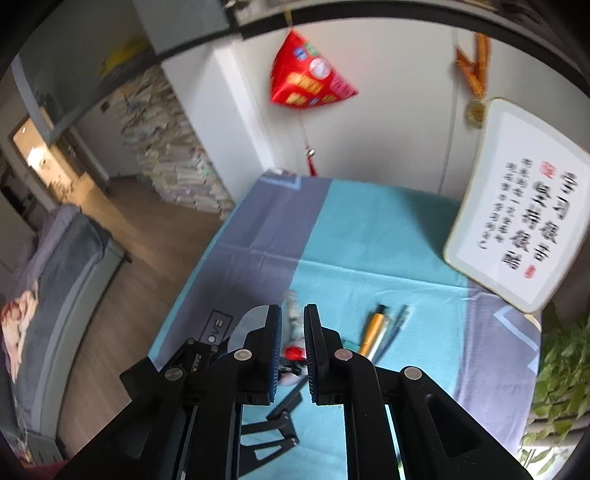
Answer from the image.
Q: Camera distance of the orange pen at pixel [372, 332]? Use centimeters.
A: Somewhere near 24.5 cm.
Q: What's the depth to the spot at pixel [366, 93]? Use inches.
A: Around 16.0 in.
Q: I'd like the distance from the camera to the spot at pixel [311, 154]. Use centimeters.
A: The depth is 50.5 cm.
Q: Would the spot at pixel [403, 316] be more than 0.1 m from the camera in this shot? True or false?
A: True.
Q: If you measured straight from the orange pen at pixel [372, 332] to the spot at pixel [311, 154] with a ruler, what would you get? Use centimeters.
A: About 41.9 cm, straight-line.
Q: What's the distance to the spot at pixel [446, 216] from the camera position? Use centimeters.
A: About 31.4 cm.
